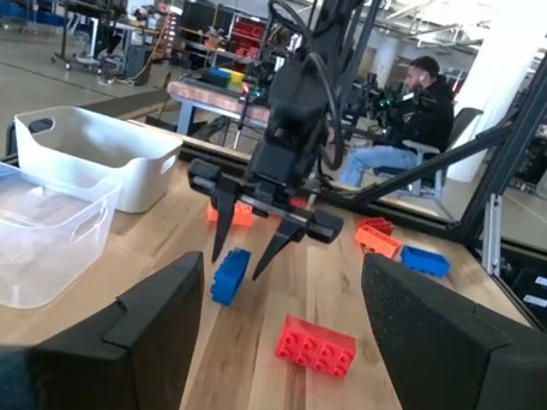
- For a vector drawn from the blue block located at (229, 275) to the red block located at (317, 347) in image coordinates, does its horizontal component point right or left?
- right
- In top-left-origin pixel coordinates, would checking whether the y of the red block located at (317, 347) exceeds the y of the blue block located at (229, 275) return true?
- yes
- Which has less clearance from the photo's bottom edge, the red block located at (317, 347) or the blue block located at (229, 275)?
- the red block
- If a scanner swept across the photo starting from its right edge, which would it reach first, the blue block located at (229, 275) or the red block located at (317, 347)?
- the red block
